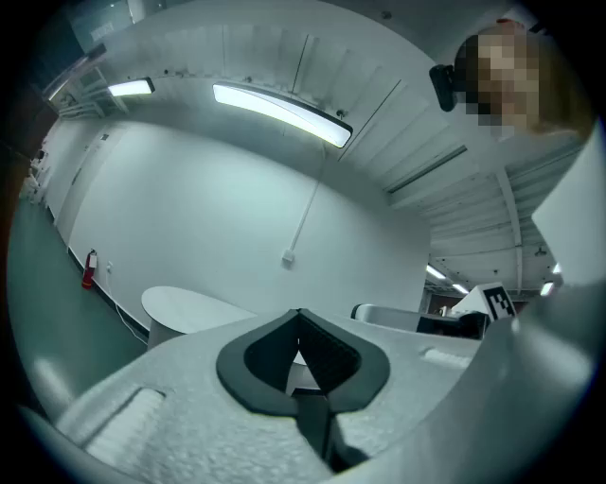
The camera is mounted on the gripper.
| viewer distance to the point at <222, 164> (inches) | 51 |
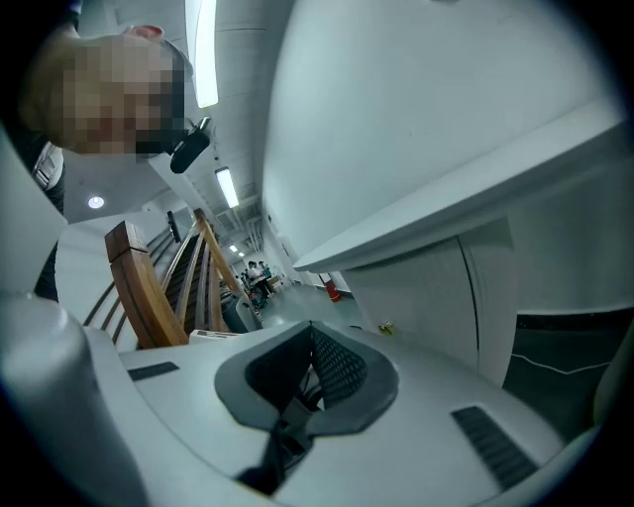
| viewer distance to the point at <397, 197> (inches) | 27 |
